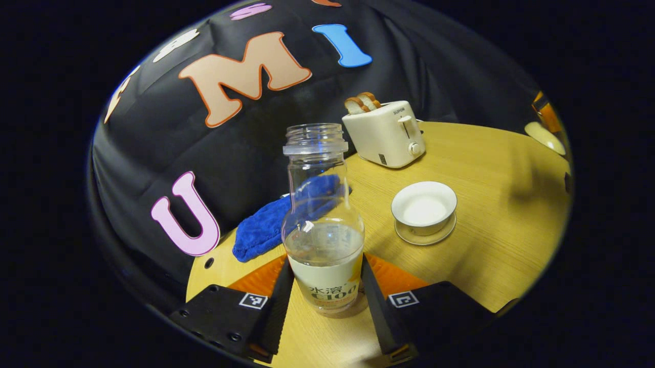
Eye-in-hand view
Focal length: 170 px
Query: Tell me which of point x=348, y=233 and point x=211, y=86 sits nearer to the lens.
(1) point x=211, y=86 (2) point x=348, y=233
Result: (2) point x=348, y=233
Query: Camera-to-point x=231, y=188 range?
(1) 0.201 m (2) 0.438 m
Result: (2) 0.438 m
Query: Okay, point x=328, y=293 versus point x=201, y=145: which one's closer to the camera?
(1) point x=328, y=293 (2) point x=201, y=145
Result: (1) point x=328, y=293
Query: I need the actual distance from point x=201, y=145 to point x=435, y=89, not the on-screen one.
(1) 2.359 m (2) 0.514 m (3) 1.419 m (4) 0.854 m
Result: (4) 0.854 m
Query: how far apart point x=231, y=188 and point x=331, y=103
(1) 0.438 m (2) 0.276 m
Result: (1) 0.438 m
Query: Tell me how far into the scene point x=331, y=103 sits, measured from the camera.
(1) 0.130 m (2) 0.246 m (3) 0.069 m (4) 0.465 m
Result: (4) 0.465 m
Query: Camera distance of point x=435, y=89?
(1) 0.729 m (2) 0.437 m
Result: (2) 0.437 m
